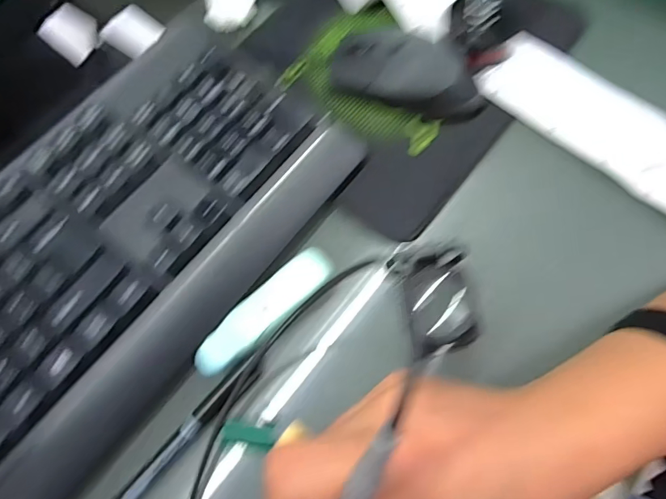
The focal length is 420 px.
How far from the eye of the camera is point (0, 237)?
10.67 inches

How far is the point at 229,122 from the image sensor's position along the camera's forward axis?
28.4 cm

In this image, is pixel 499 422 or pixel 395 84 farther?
pixel 395 84

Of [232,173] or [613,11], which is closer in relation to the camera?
[232,173]

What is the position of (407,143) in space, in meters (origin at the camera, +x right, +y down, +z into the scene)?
(0.055, -0.076, 0.299)

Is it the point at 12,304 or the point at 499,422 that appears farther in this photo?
the point at 12,304

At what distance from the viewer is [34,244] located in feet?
0.879

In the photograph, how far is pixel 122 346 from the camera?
26.2 cm

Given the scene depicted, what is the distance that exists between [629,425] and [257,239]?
224 mm

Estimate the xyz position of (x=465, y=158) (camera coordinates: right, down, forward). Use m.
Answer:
(0.094, -0.064, 0.287)

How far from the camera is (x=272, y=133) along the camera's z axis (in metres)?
0.278

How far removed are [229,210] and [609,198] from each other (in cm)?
24.9

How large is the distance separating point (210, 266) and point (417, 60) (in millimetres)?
191

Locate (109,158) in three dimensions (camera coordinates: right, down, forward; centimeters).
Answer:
(-13.3, -5.6, 28.3)

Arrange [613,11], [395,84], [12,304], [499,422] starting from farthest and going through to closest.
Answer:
[613,11], [395,84], [12,304], [499,422]

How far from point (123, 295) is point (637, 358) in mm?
265

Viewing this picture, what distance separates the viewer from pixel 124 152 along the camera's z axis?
28.4cm

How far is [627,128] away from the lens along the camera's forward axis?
0.265m

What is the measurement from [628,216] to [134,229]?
312 millimetres

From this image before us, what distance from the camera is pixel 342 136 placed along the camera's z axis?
0.938 feet

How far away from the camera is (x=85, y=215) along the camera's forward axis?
27.4 cm

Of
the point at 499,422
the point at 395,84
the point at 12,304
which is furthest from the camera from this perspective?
the point at 395,84

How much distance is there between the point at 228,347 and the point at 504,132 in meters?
0.231
